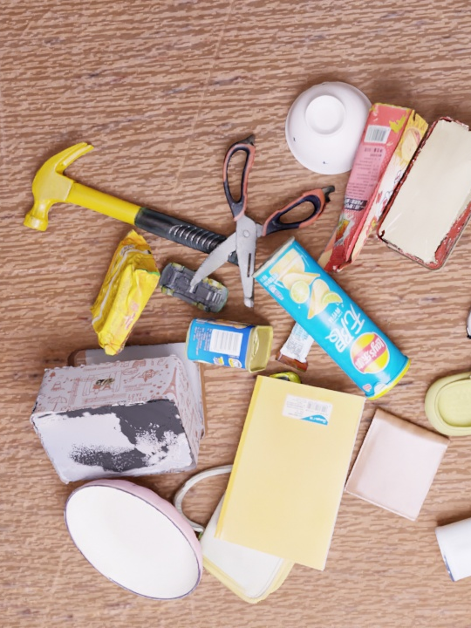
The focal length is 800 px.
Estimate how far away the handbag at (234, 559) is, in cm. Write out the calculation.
Opposite edges: (192, 476), (267, 597)
Actual size across the view: about 18.1 cm
Apparent size = sqrt((267 - 192)^2 + (597 - 476)^2) = 142 px
Distance from the camera = focal length * actual size / apparent size = 800 * 18.1 / 142 = 102.0 cm
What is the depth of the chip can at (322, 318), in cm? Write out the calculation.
Opposite edges: (271, 255), (395, 385)
Actual size across the view: about 21.6 cm
Apparent size = sqrt((395 - 271)^2 + (385 - 255)^2) = 180 px
Distance from the camera = focal length * actual size / apparent size = 800 * 21.6 / 180 = 96.0 cm
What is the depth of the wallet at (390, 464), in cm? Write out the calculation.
Opposite edges: (414, 423), (378, 507)
Actual size across the view: about 11.4 cm
Apparent size = sqrt((414 - 378)^2 + (507 - 423)^2) = 91 px
Distance from the camera = focal length * actual size / apparent size = 800 * 11.4 / 91 = 100.2 cm
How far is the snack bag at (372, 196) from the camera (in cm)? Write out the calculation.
Opposite edges: (398, 106), (340, 270)
Actual size across the view: about 20.9 cm
Apparent size = sqrt((398 - 340)^2 + (270 - 106)^2) = 174 px
Distance from the camera = focal length * actual size / apparent size = 800 * 20.9 / 174 = 96.1 cm
